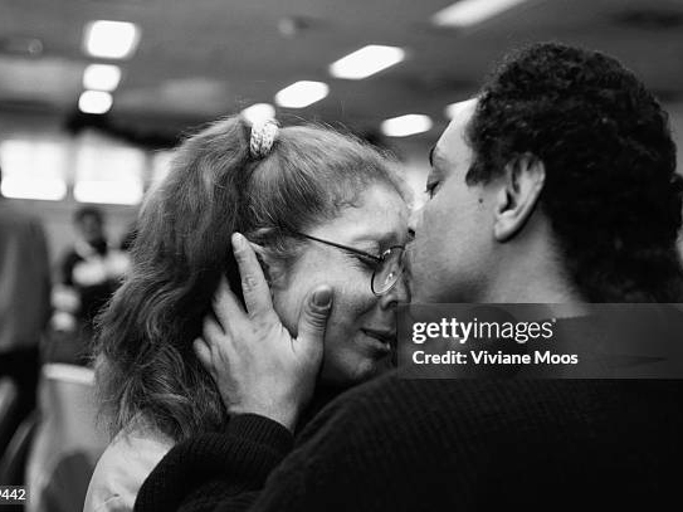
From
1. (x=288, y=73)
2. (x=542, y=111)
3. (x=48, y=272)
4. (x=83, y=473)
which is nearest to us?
(x=542, y=111)

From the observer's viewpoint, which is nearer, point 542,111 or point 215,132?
point 542,111

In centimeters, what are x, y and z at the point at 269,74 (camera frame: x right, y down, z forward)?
(-57, -144, 722)

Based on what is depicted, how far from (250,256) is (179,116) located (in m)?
8.14

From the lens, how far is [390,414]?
0.69 m

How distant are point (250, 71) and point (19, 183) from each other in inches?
115

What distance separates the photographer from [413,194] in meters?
1.33

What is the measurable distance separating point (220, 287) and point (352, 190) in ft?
0.72

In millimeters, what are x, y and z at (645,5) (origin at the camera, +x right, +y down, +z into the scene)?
(1649, -1356, 4958)

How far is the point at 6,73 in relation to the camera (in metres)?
7.45

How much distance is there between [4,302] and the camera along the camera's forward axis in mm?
3256

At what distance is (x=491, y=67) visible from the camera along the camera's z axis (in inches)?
39.2

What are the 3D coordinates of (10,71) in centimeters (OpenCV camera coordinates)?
(-270, -151, 739)

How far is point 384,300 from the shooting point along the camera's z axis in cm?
119

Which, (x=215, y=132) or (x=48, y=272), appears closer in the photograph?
(x=215, y=132)

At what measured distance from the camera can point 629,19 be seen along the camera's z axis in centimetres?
526

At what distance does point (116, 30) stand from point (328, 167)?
516 centimetres

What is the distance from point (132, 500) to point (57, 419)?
89cm

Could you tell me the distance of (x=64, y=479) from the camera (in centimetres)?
161

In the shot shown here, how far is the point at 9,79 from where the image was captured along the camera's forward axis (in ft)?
25.0

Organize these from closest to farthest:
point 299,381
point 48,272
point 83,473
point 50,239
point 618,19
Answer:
1. point 299,381
2. point 83,473
3. point 48,272
4. point 618,19
5. point 50,239

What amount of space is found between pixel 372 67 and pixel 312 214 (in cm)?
583

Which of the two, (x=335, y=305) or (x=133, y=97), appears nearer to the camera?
(x=335, y=305)
